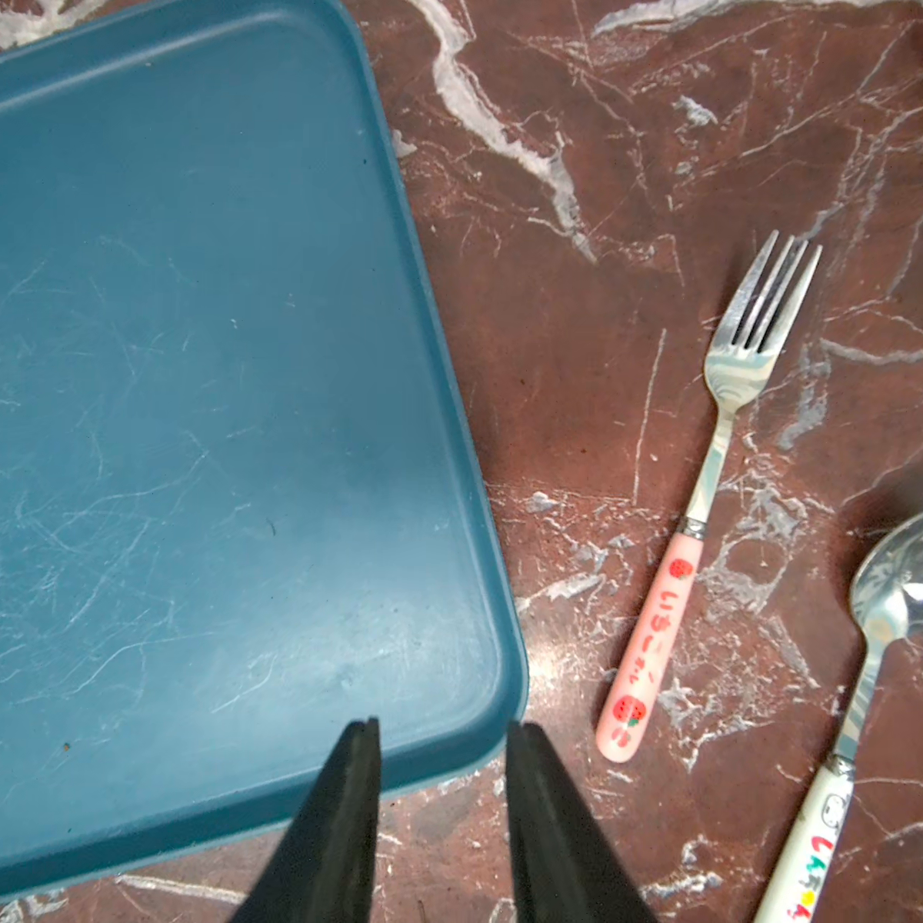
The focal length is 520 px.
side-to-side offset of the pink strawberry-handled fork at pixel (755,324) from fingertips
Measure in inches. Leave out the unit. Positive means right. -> +4.4
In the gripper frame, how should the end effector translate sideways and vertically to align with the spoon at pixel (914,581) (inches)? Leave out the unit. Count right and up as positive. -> [+6.3, -1.0]
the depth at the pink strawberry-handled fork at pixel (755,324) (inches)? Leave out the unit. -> 7.3
